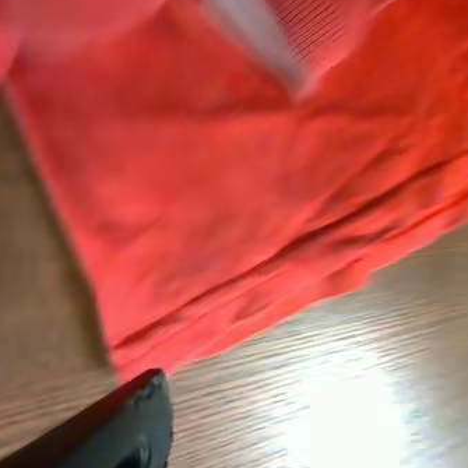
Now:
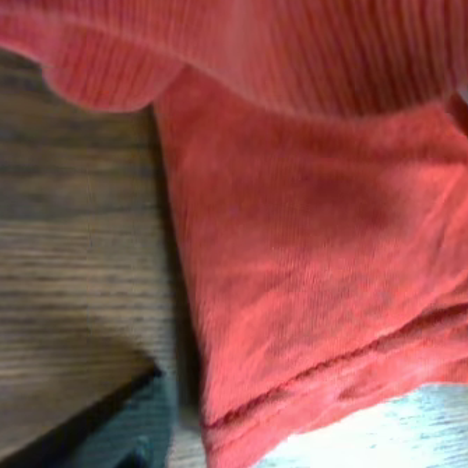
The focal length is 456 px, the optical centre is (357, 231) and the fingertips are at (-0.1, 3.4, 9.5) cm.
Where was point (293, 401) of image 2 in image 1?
[189, 323]
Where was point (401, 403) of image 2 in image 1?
[298, 323]
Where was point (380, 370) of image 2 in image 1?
[265, 292]
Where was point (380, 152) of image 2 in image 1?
[211, 110]
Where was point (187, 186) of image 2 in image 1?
[48, 151]
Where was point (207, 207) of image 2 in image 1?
[70, 168]
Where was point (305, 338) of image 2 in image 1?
[186, 270]
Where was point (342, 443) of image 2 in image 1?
[250, 365]
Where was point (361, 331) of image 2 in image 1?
[237, 261]
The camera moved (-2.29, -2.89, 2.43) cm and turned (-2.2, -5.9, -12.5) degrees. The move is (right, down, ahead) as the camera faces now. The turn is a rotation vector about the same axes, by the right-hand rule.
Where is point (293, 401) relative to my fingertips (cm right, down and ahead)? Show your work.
In image 1: (189, 323)
Lens distortion: small
Without the rotation = (189, 323) rotated by (2.2, 5.9, 12.5) degrees = (228, 270)
Parallax in y = 270 - 401 = -131 px
Pixels from centre = 270 - 231 = 39 px
Depth = (focal length * move down - pixels from centre * move ahead) / parallax = (456 * (-2.89) - 39 * 2.43) / (-131) = (-1317.84 - 94.77) / (-131) = -1412.61 / (-131) = 10.8 cm
Right of the camera = (x - centre x) * depth / focal length = (293 - 357) * 10.8 / 456 = -1.5 cm
Down from the camera = (y - centre y) * depth / focal length = (401 - 231) * 10.8 / 456 = 4.0 cm
Offset = (right, down, depth) - fingertips = (-1.5, 4.0, 10.8) - (-0.1, 3.4, 9.5) = (-1.4, 0.6, 1.3) cm
Would the fingertips close on that exact spot? maybe
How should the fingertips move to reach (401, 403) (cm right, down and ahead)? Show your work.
In image 1: (298, 323)
Lens distortion: small
Without the rotation = (298, 323) rotated by (2.2, 5.9, 12.5) degrees = (329, 295)
Parallax in y = 295 - 403 = -108 px
Pixels from centre = 295 - 231 = 64 px
Depth = (focal length * move down - pixels from centre * move ahead) / parallax = (456 * (-2.89) - 64 * 2.43) / (-108) = (-1317.84 - 155.52) / (-108) = -1473.36 / (-108) = 13.6 cm
Right of the camera = (x - centre x) * depth / focal length = (401 - 357) * 13.6 / 456 = 1.3 cm
Down from the camera = (y - centre y) * depth / focal length = (403 - 231) * 13.6 / 456 = 5.1 cm
Offset = (right, down, depth) - fingertips = (1.3, 5.1, 13.6) - (-0.1, 3.4, 9.5) = (1.4, 1.7, 4.1) cm
Would the fingertips close on that exact spot? no
